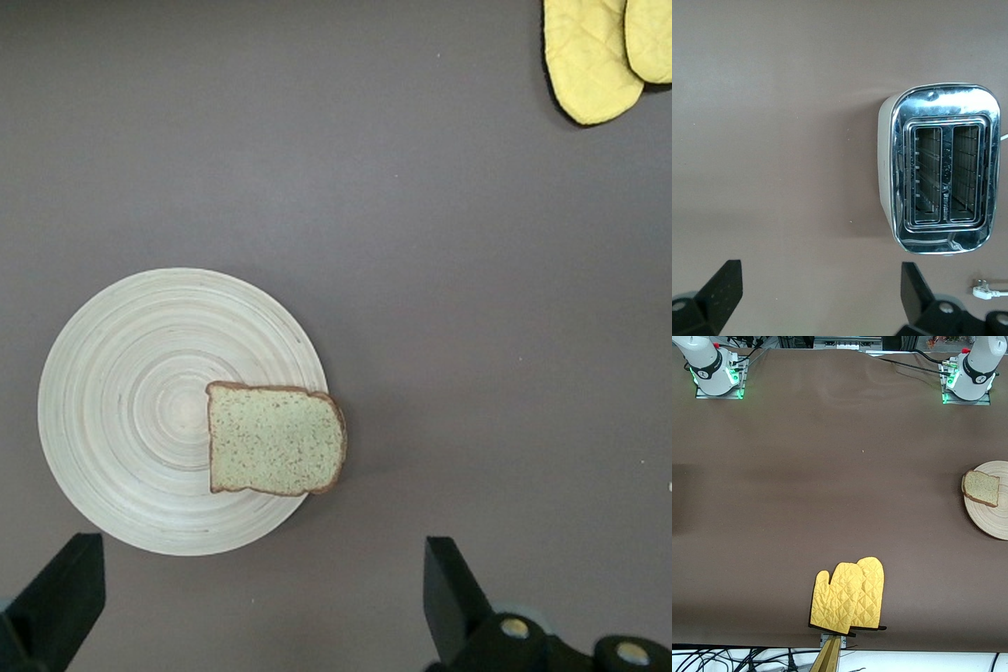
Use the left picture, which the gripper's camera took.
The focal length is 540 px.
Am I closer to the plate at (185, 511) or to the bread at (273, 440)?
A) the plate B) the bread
B) the bread
